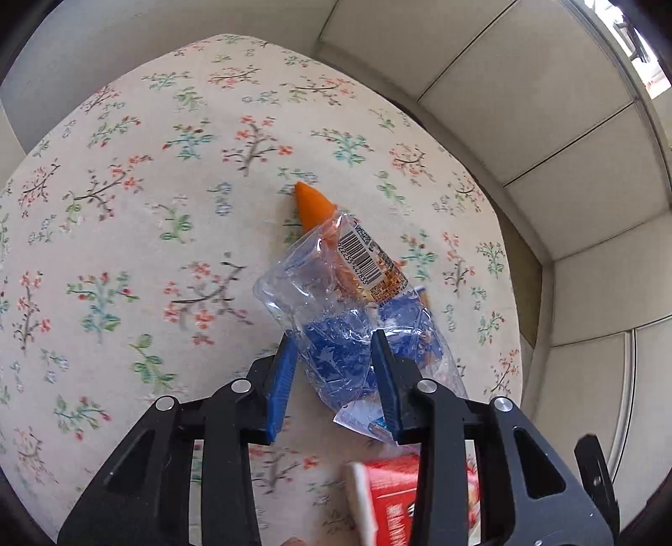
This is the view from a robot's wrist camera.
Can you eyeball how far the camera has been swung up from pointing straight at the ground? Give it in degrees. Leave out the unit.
27
